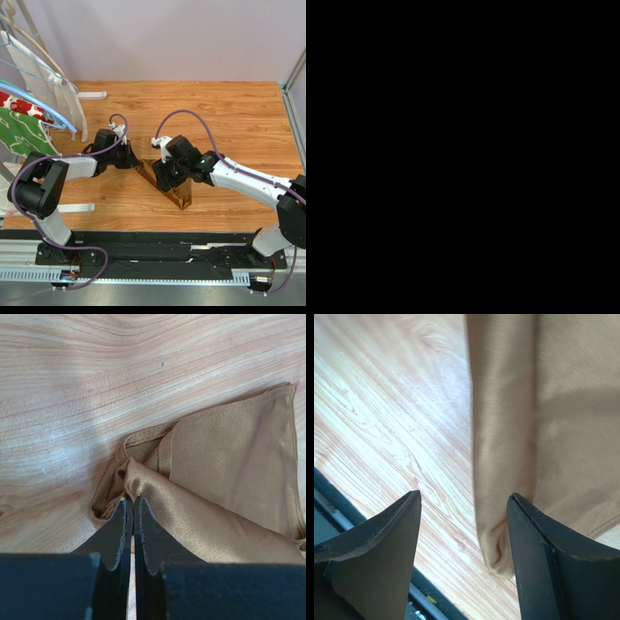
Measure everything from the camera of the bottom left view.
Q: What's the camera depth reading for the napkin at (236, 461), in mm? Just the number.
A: 229
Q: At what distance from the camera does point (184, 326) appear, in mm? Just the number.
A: 181
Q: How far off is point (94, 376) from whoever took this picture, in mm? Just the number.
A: 147
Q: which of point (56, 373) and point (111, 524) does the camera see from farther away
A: point (56, 373)
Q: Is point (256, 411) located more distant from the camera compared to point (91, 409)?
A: Yes.
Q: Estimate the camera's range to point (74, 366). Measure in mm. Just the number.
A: 140
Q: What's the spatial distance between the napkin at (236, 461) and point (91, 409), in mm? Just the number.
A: 132
